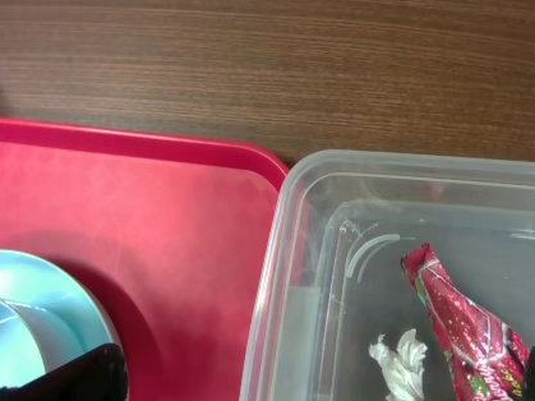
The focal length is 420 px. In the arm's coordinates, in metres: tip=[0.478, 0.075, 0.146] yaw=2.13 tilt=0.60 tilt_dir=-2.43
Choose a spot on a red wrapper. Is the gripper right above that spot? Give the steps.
Red wrapper: at (485, 349)
Where the gripper would land: (351, 315)
Error right in the picture ~ 0.070 m
Error up in the picture ~ -0.014 m
Picture right, in the arm's axes = (cos(yaw), sin(yaw)) = (cos(2.13), sin(2.13)) = (-0.531, 0.848)
Picture up, in the arm's axes = (-sin(yaw), cos(yaw)) = (-0.848, -0.531)
Move = error right * picture right + error up * picture up = 0.070 * (-0.531, 0.848) + (-0.014) * (-0.848, -0.531) = (-0.025, 0.067) m
New position = tip + move = (0.478, 0.075) + (-0.025, 0.067) = (0.453, 0.142) m
Length of the move = sqrt((-0.025)**2 + 0.067**2) = 0.072 m
Lined up (within 0.02 m)? 0.072 >= 0.02, so no
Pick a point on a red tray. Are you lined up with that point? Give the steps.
Red tray: at (139, 207)
Where the gripper would land: (351, 315)
Error right in the picture ~ -0.139 m
Error up in the picture ~ 0.066 m
Picture right, in the arm's axes = (cos(yaw), sin(yaw)) = (cos(2.13), sin(2.13)) = (-0.531, 0.848)
Picture up, in the arm's axes = (-sin(yaw), cos(yaw)) = (-0.848, -0.531)
Move = error right * picture right + error up * picture up = -0.139 * (-0.531, 0.848) + 0.066 * (-0.848, -0.531) = (0.018, -0.153) m
New position = tip + move = (0.478, 0.075) + (0.018, -0.153) = (0.496, -0.078) m
Length of the move = sqrt(0.018**2 + (-0.153)**2) = 0.154 m
Lined up (within 0.02 m)? 0.154 >= 0.02, so no
